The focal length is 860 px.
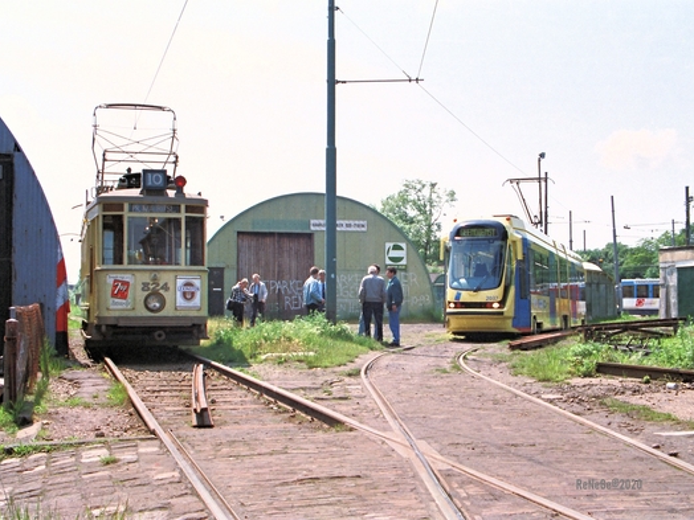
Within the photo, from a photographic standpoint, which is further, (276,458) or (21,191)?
(21,191)

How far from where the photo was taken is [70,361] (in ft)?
48.6

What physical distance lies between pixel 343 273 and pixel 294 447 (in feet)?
95.9

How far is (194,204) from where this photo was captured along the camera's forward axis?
569 inches

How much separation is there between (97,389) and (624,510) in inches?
298

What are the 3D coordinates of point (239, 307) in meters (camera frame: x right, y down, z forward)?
(-2.72, 1.20, 21.62)

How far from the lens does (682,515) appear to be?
478cm

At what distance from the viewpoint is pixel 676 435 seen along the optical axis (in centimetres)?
729

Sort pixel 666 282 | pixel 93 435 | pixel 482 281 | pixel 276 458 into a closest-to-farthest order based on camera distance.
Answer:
1. pixel 276 458
2. pixel 93 435
3. pixel 482 281
4. pixel 666 282

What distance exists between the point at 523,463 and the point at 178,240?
9.42 metres

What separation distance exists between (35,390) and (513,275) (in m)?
12.0

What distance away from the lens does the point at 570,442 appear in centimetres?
701

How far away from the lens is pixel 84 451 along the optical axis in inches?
257

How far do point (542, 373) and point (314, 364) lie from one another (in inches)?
138

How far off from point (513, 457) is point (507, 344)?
11910mm

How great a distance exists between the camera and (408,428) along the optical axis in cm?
763

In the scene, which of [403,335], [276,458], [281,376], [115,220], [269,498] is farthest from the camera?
[403,335]

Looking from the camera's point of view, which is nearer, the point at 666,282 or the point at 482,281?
the point at 482,281

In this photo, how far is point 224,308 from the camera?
33.7 m

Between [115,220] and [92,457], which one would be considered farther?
[115,220]

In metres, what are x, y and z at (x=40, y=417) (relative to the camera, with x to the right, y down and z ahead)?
(-2.97, 1.53, 8.34)

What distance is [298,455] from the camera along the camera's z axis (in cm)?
635

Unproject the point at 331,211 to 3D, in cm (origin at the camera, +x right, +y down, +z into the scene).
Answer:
(-33, -106, 1855)
